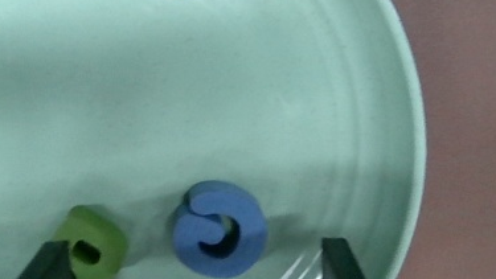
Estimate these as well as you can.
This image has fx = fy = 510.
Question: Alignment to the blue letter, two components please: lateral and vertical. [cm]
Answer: right 0.8, then up 0.6

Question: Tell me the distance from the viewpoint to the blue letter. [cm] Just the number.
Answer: 16.8

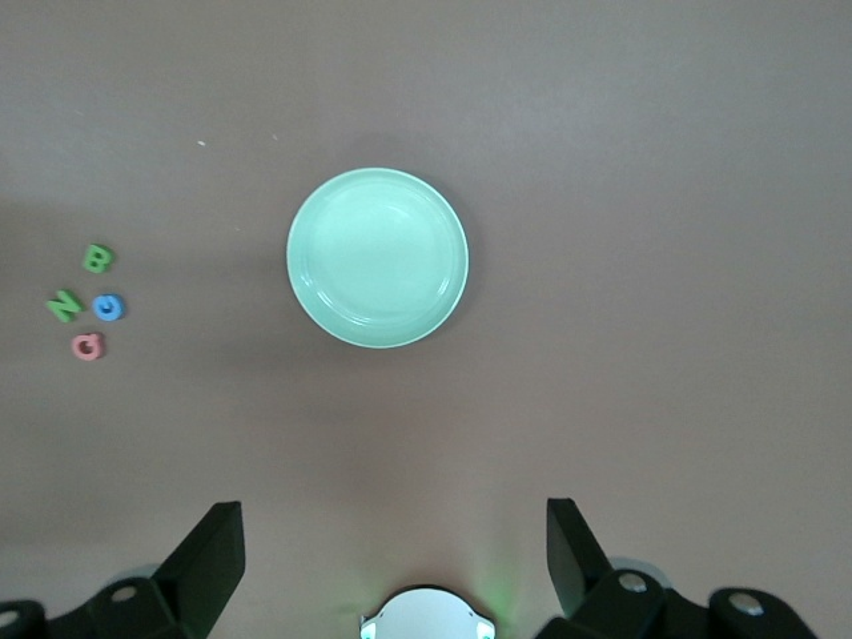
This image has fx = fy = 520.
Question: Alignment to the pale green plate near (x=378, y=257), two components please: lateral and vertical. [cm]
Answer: left 4.2, then up 8.3

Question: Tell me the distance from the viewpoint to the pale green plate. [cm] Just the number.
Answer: 58.3

